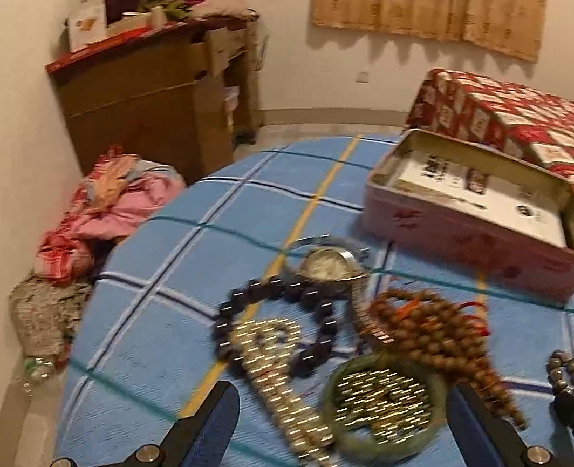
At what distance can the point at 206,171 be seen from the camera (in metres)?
1.23

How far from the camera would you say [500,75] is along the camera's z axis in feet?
5.88

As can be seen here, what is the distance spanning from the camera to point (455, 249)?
0.787ft

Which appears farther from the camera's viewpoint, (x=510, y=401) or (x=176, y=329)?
(x=176, y=329)

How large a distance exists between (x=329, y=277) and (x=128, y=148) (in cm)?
118.4

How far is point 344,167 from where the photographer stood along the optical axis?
367 mm

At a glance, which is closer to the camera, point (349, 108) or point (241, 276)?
point (241, 276)

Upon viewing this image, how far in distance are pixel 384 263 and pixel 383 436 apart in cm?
14.0

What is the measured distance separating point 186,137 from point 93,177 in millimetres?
353

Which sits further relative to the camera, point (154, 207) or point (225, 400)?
point (154, 207)

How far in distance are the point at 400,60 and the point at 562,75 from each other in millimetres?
1246

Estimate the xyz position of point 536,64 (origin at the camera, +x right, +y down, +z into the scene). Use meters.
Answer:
(1.636, -1.325, 1.636)

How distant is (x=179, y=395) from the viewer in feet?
0.55

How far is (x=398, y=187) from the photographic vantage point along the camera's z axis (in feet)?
1.09

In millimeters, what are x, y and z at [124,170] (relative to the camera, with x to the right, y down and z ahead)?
(-569, -240, 1051)

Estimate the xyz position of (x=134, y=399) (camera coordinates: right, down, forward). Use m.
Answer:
(-0.095, 0.092, 0.165)

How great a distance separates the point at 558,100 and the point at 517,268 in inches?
55.04

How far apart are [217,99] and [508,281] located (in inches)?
48.28

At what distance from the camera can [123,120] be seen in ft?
3.53

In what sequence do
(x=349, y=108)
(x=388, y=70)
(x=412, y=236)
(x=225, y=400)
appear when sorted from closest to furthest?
(x=225, y=400) < (x=412, y=236) < (x=388, y=70) < (x=349, y=108)

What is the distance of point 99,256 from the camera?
3.246 feet

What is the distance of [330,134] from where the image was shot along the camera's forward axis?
2061 millimetres

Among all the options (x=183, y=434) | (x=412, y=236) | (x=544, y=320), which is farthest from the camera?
(x=412, y=236)
